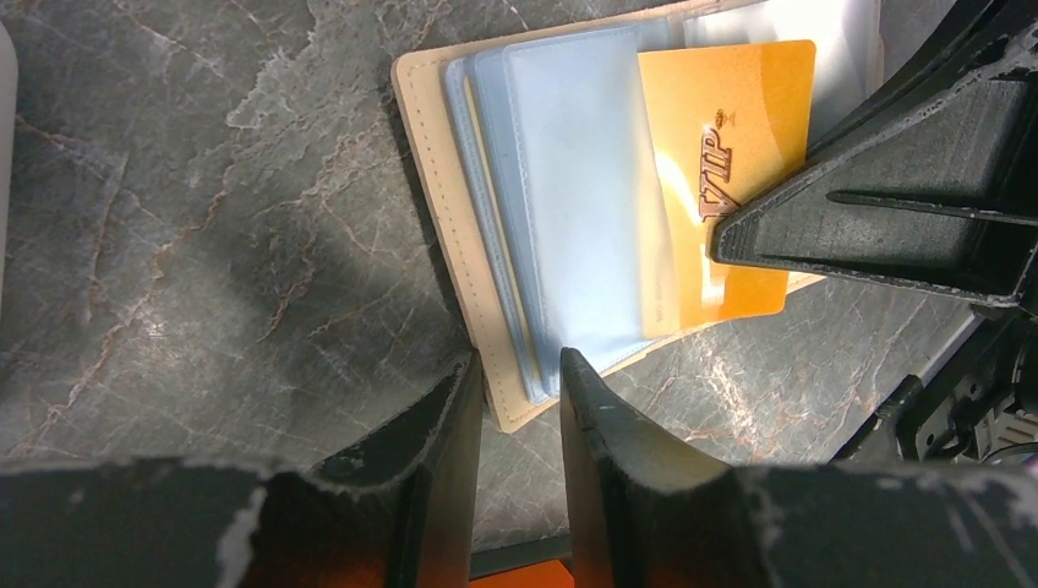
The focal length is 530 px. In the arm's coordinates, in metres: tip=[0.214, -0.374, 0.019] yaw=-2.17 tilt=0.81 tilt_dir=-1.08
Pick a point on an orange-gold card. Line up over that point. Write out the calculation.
Orange-gold card: pixel (728, 172)
Spot straight below the gripper: (514, 358)
Gap right in the picture ≈ 0.067 m
Gap up in the picture ≈ 0.052 m
Picture right, in the arm's axes = (cos(yaw), sin(yaw)) = (cos(-2.17), sin(-2.17)) = (-0.564, -0.826)
Picture up, in the arm's axes = (-sin(yaw), cos(yaw)) = (0.826, -0.564)
Move = gap right * picture right + gap up * picture up = 0.067 * (-0.564, -0.826) + 0.052 * (0.826, -0.564) = (0.005, -0.085) m
Goal = tip + move = (0.214, -0.374) + (0.005, -0.085) = (0.219, -0.459) m
Length of the move = sqrt(0.005^2 + (-0.085)^2) = 0.085 m
Lined up to begin with (within 0.02 m)? 0.085 >= 0.02, so no
